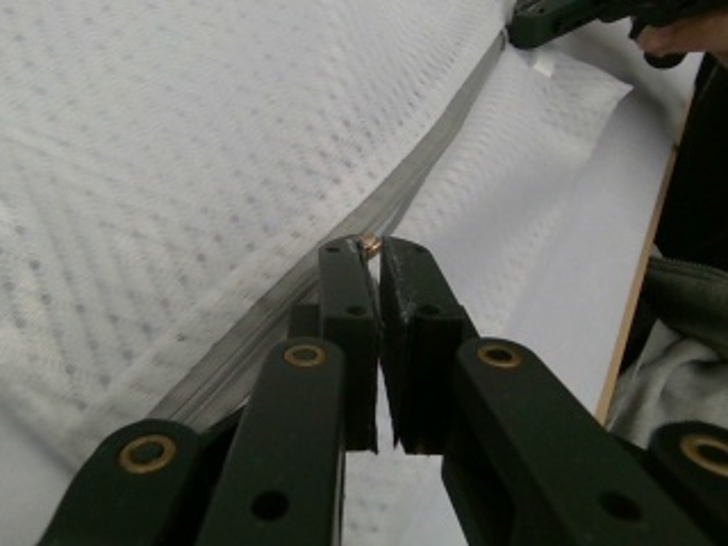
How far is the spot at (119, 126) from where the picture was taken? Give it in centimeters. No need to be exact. approx. 13 cm
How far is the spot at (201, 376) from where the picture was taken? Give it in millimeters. approx. 115 mm
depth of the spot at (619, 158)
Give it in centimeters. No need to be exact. approx. 30 cm
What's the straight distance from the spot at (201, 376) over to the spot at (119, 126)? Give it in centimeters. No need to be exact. approx. 8 cm
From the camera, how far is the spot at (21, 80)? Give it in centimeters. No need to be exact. approx. 12 cm
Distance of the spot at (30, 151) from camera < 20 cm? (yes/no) yes
